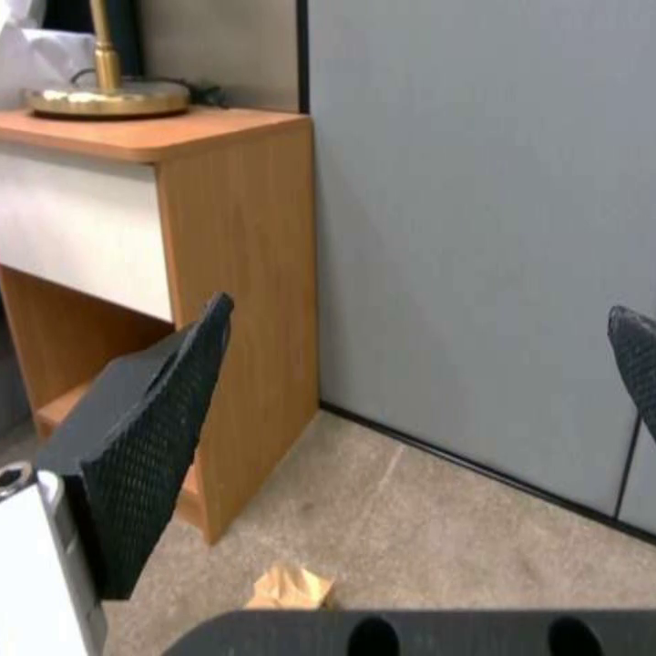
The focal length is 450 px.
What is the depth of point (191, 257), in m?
0.544
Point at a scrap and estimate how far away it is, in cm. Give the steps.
Pixel: (292, 588)
Edges: (253, 585), (334, 586)
Size in the image = sqrt((334 - 253)**2 + (586 - 585)**2) = 81 px
Physical size ~ 9.9 cm
Depth = focal length * physical size / size in the image = 450 * 9.9 / 81 = 55.0 cm
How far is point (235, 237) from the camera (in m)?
0.610
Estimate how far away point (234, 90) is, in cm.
80.6
